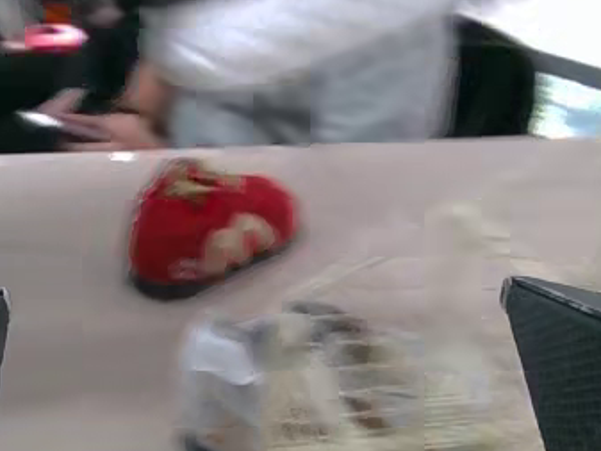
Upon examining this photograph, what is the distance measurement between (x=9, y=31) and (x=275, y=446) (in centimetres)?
21.3

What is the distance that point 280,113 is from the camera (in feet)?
2.925

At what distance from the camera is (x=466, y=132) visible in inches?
35.20

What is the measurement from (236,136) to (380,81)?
0.198 metres

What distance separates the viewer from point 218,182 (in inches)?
17.64

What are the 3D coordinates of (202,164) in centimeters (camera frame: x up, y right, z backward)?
(4.0, -6.6, -46.3)

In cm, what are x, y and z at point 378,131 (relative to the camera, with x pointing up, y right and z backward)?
(10.9, 8.7, -83.1)

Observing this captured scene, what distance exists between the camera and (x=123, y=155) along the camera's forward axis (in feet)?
2.059

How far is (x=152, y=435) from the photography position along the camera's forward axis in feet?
1.049

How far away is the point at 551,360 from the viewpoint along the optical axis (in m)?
0.096

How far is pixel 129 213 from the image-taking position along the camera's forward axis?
1.683 feet

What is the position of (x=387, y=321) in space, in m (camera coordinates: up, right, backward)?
(-0.056, 0.049, -0.422)

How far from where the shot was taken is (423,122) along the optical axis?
2.726 ft

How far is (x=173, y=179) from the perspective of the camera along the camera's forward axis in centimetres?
44.3
